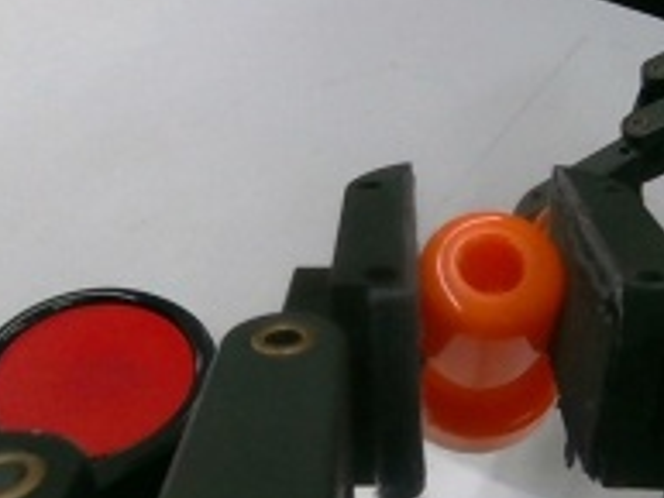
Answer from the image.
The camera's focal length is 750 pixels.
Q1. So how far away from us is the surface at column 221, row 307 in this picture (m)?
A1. 0.260 meters

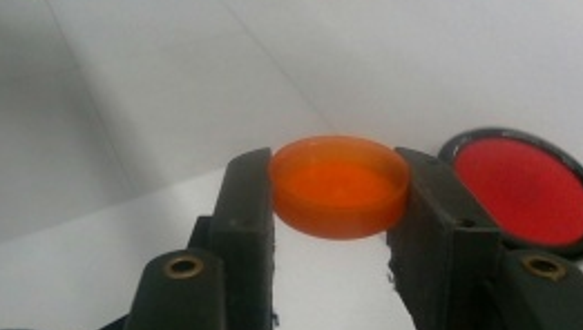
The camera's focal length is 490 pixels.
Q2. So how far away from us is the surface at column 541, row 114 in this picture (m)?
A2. 0.247 meters

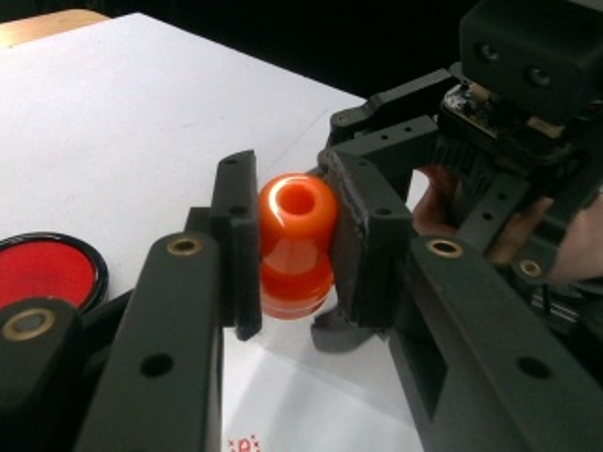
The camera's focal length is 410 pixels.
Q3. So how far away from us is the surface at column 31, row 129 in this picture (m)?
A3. 0.290 meters

